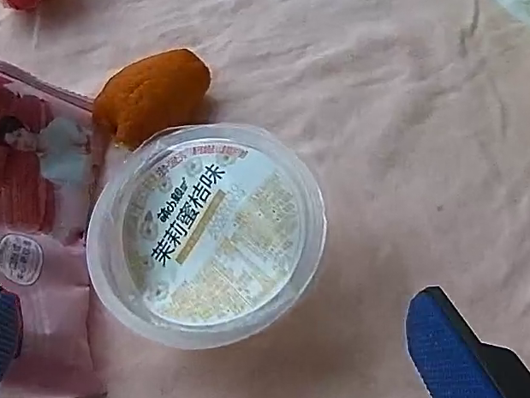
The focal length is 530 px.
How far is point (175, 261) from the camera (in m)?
0.154
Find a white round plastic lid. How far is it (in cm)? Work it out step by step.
Location: (210, 226)
Opposite edges: (132, 327), (282, 145)
Size in the image = sqrt((282 - 132)^2 + (327 - 145)^2) = 236 px
Physical size ≈ 6.8 cm
Depth = focal length * physical size / size in the image = 530 * 6.8 / 236 = 15.3 cm
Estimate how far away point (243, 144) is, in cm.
15.9
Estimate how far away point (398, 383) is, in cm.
14.3
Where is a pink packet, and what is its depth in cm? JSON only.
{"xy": [5, 160], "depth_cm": 17.8}
